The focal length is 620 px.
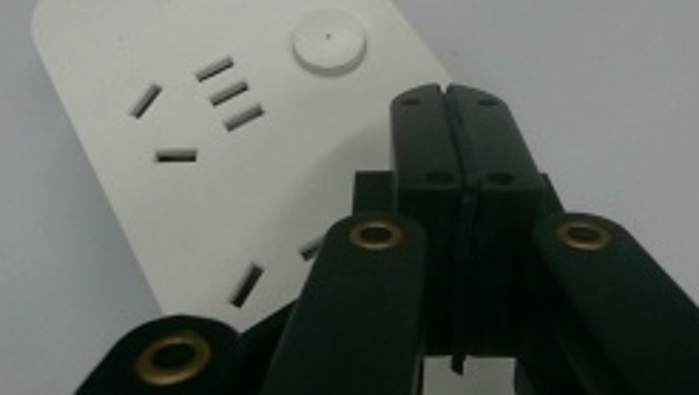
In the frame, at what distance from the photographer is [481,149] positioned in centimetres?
8.8

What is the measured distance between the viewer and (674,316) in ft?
0.20

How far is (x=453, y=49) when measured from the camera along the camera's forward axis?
0.517ft

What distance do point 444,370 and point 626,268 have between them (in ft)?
0.11

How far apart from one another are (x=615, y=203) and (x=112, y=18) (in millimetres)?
117

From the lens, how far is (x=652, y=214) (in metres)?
0.14

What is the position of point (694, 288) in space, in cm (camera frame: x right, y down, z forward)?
(7.7, 2.0, 13.2)

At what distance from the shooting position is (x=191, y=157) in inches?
4.59

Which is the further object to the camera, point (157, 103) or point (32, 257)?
point (32, 257)

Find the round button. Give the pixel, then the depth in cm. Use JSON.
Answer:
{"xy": [331, 44], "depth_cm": 12.1}

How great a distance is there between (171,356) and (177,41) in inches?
3.05

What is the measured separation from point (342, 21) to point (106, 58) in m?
0.05

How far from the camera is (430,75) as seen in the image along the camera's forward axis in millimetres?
120

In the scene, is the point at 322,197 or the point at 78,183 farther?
the point at 78,183

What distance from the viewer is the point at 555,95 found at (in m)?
0.15

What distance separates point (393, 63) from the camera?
0.12m

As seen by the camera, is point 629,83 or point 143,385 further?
point 629,83

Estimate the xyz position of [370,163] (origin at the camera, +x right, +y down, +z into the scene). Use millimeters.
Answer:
(4, -6, 113)
